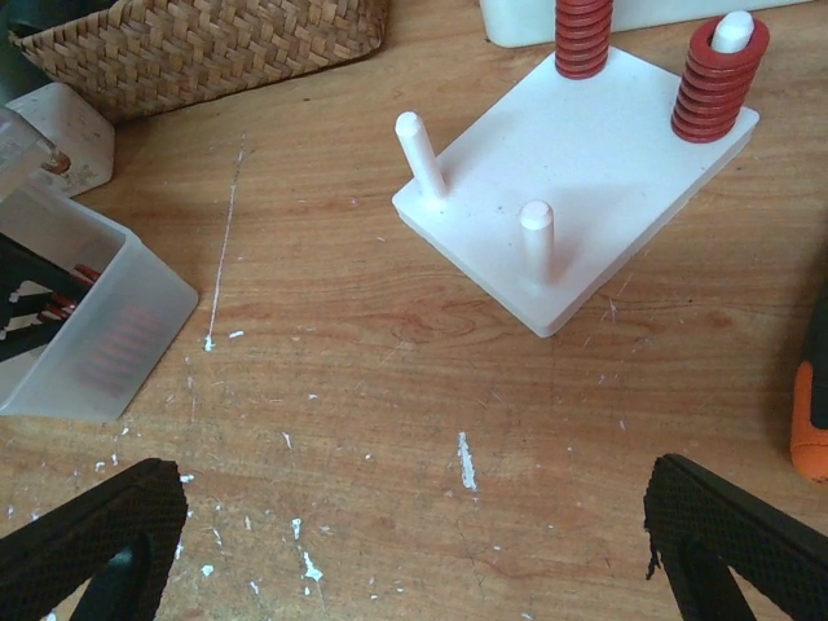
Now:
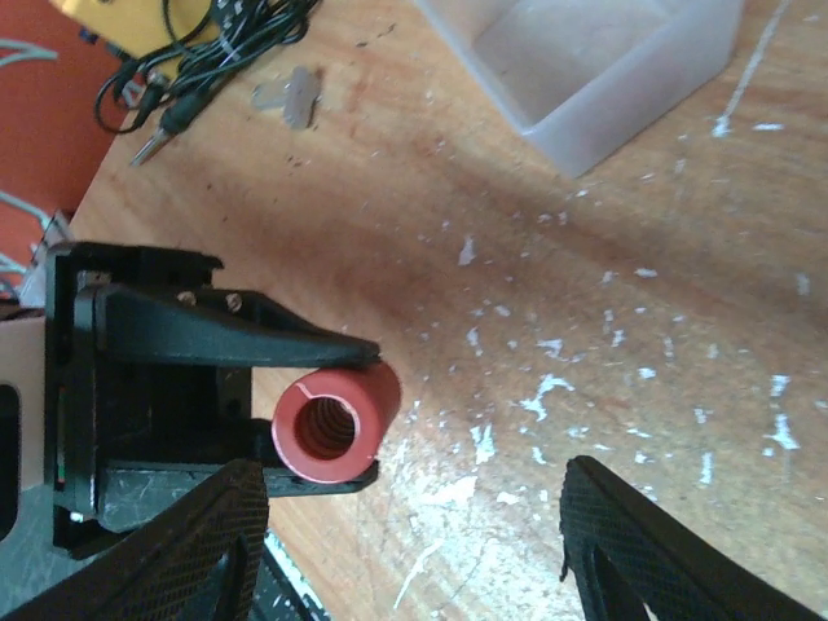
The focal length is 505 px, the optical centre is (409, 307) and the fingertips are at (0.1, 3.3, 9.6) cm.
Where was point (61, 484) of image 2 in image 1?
out of view
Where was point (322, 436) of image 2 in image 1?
out of view
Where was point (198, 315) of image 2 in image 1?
out of view
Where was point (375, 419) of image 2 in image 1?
out of view
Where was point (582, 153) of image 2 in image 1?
[103, 398]
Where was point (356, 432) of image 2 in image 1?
out of view
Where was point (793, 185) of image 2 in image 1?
[261, 369]
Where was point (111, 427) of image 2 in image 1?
out of view
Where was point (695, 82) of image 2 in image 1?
[179, 317]
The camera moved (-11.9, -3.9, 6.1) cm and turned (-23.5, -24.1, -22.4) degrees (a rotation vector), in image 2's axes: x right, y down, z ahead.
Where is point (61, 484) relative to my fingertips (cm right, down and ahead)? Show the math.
In image 1: out of view, so can't triangulate
Depth ≈ 15.5 cm
Right of the camera ≈ -10.9 cm
Down from the camera ≈ 5.5 cm
From the fingertips = (right, down, depth) - fingertips = (-10.9, 5.5, 15.5) - (0.1, 3.3, 9.6) = (-11.0, 2.2, 5.9) cm
Is that point where the fingertips would close? no
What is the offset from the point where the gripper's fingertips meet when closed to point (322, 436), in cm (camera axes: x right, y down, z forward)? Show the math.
In image 1: out of view, so can't triangulate
Depth ≈ 14.0 cm
Right of the camera = (x - centre x) * depth / focal length = (322 - 409) * 14.0 / 505 = -2.4 cm
Down from the camera = (y - centre y) * depth / focal length = (436 - 307) * 14.0 / 505 = 3.6 cm
From the fingertips = (right, down, depth) - fingertips = (-2.4, 3.6, 14.0) - (0.1, 3.3, 9.6) = (-2.5, 0.3, 4.4) cm
Is that point where the fingertips would close? no
